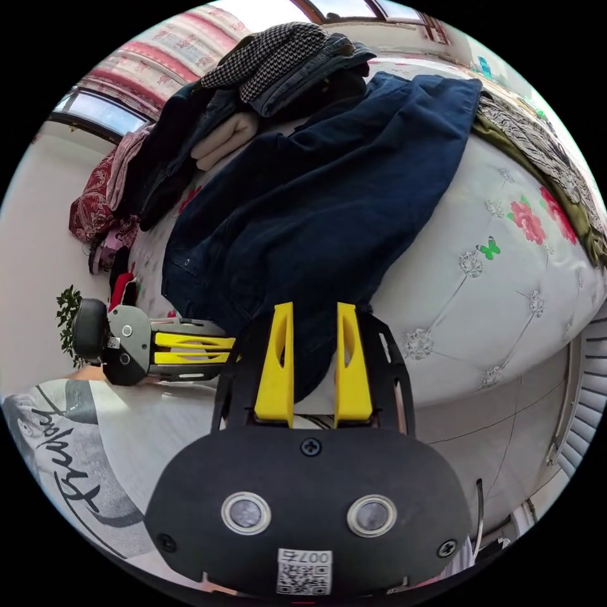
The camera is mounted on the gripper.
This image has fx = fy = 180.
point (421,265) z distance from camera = 160 mm
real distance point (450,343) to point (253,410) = 178 mm
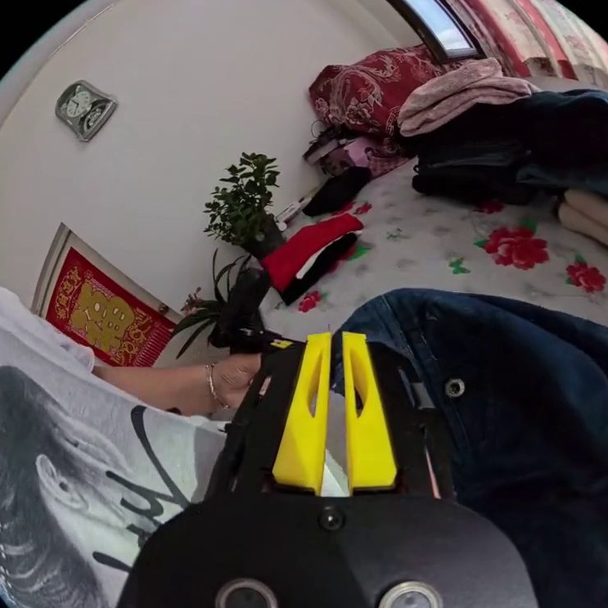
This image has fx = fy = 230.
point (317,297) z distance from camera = 603 mm
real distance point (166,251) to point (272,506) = 1316 mm
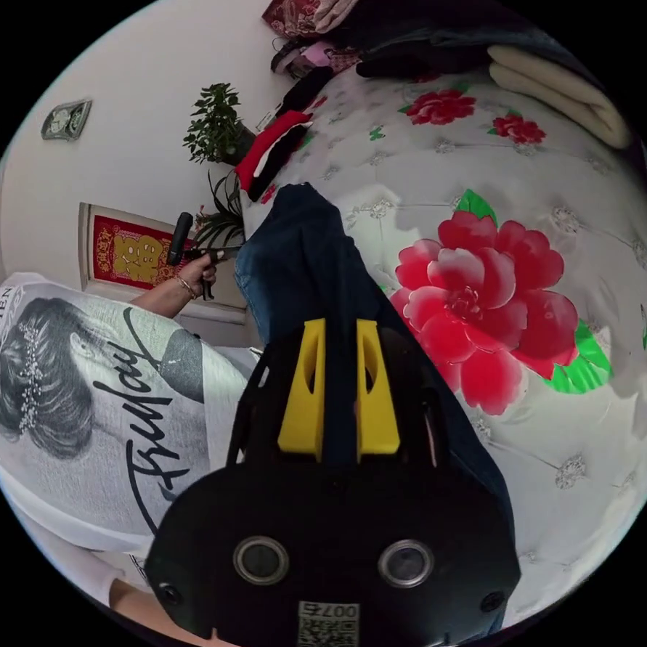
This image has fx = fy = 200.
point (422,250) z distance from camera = 172 mm
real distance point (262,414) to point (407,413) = 52 mm
